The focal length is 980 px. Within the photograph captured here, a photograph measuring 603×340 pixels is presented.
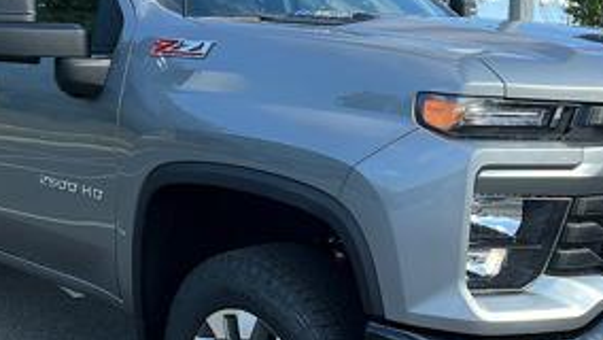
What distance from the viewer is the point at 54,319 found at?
16.4ft

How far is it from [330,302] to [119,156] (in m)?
0.97

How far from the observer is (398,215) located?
7.58 ft

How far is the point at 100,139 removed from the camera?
3265mm

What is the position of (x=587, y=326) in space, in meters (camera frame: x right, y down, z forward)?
(0.69, 0.38, 2.33)

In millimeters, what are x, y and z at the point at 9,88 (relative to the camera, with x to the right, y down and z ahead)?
(-1091, -303, 3714)

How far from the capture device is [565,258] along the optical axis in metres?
2.34

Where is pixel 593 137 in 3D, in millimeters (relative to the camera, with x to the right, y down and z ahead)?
(707, -79, 2353)

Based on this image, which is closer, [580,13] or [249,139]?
[249,139]

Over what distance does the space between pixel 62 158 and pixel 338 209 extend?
1.40m

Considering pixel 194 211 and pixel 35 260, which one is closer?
pixel 194 211

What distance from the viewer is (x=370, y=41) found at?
2613mm

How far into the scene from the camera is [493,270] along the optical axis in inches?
90.3

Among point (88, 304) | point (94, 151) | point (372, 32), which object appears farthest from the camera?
point (88, 304)

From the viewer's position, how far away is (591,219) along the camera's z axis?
2363 millimetres

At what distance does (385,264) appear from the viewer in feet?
7.70

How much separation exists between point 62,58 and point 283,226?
0.93 metres

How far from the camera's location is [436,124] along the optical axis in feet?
7.52

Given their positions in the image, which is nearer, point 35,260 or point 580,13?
point 35,260

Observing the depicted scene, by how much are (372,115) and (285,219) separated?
0.66 metres

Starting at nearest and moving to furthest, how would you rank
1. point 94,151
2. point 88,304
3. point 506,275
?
1. point 506,275
2. point 94,151
3. point 88,304

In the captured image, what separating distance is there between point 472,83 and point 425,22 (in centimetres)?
101

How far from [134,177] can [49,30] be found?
1.73 feet
